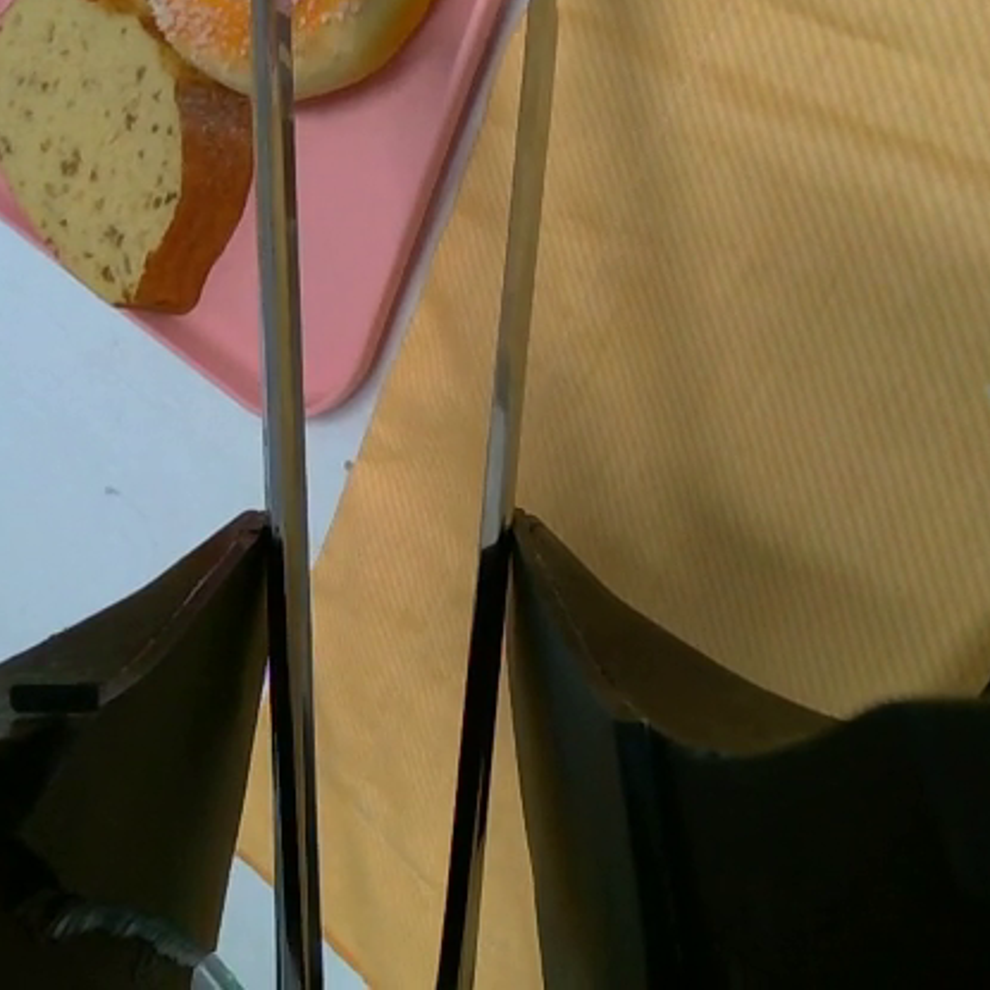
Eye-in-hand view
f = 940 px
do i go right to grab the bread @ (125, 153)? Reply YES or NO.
NO.
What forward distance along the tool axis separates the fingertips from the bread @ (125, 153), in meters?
0.16 m.
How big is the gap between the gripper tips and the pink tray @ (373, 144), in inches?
6 in.
